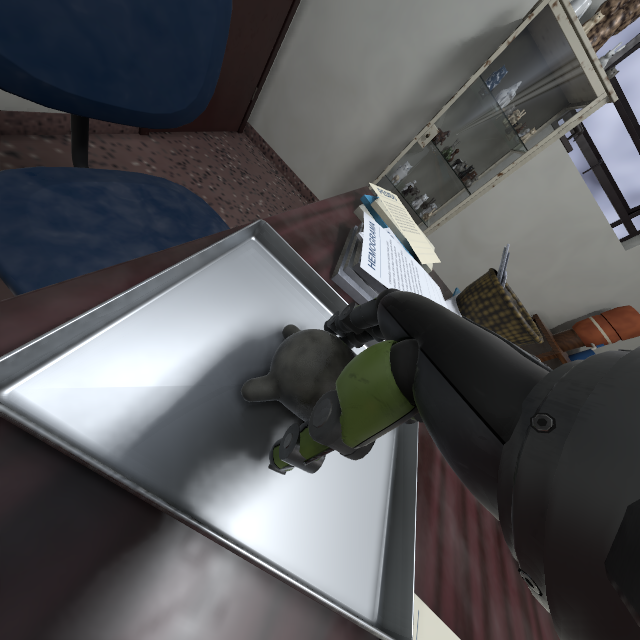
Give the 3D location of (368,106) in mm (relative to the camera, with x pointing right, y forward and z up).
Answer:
(320, 1586, 1409)

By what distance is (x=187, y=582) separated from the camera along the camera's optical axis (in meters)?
0.107

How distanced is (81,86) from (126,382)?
0.500 metres

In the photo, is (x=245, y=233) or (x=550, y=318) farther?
(x=550, y=318)

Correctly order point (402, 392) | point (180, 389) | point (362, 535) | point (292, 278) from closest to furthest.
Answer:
point (402, 392), point (180, 389), point (362, 535), point (292, 278)

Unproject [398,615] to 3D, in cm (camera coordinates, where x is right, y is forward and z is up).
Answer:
(4.7, 14.4, -17.7)

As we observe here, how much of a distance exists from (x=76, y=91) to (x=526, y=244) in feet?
7.653

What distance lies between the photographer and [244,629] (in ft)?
0.367

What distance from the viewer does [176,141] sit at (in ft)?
4.504

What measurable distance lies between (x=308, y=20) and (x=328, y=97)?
0.370m

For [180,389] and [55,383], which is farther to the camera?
[180,389]

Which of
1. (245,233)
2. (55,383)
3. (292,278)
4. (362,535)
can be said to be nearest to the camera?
(55,383)

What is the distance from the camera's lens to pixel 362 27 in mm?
1393

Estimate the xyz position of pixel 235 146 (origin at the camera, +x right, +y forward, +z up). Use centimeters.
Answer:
(-61.5, 174.9, 126.2)

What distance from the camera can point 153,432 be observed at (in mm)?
122

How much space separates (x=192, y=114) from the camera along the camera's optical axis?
1.620 ft

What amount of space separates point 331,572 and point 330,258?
0.967 feet

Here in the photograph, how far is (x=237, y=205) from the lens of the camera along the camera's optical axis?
1454mm

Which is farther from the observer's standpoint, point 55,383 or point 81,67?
point 81,67

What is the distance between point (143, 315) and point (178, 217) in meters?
0.514

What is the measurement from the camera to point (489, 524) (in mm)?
272

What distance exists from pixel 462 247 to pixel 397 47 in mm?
1312

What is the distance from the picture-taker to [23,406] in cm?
10.0
